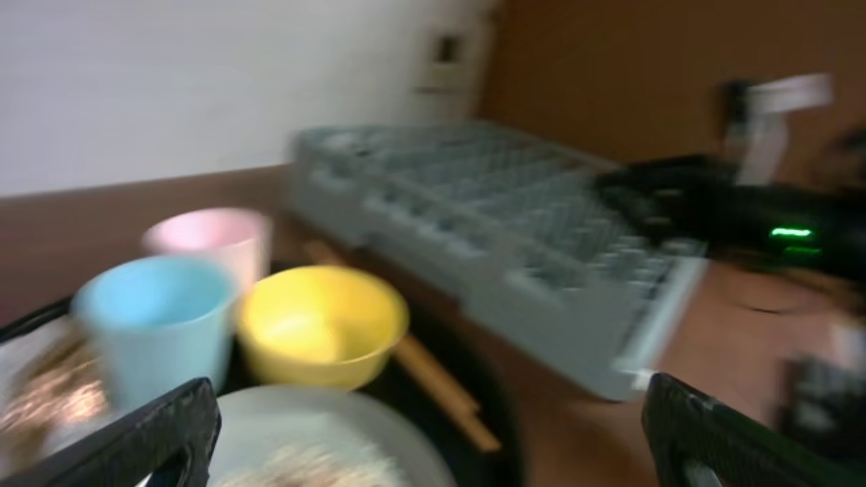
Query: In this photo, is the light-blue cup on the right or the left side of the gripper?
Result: Left
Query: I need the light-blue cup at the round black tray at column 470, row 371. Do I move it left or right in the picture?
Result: Right
